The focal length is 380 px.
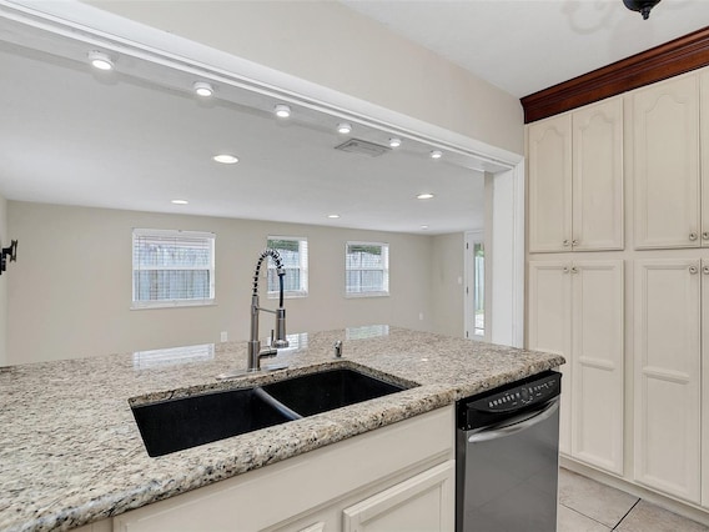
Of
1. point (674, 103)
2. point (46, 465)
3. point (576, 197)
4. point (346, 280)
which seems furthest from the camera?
point (346, 280)

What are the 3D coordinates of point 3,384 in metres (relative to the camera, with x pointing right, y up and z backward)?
(-1.11, -0.37, -1.25)

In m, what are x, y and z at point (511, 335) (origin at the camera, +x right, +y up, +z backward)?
(1.01, -0.44, -2.38)

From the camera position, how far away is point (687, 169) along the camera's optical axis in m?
1.79

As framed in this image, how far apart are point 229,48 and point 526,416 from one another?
1665 mm

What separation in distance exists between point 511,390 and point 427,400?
0.46m

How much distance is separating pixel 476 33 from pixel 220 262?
16.5 feet

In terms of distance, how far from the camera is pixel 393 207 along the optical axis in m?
4.85

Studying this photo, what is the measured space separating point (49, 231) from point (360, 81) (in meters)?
4.92

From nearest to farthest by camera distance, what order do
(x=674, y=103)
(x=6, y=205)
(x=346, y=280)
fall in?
(x=674, y=103)
(x=6, y=205)
(x=346, y=280)

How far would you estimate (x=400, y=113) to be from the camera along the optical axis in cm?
170

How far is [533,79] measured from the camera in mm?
2117

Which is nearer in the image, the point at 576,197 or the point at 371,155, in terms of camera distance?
the point at 576,197

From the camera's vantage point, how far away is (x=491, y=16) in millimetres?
1590

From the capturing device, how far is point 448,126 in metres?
1.91

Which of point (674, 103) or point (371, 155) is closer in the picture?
point (674, 103)

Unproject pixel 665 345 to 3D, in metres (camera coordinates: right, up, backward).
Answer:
(1.60, -0.41, -1.87)

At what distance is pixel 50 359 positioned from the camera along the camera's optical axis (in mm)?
4779

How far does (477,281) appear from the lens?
742 cm

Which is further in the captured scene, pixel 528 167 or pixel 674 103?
pixel 528 167

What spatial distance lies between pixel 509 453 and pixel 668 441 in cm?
119

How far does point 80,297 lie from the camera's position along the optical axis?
16.1 feet

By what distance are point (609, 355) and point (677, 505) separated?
2.59 ft
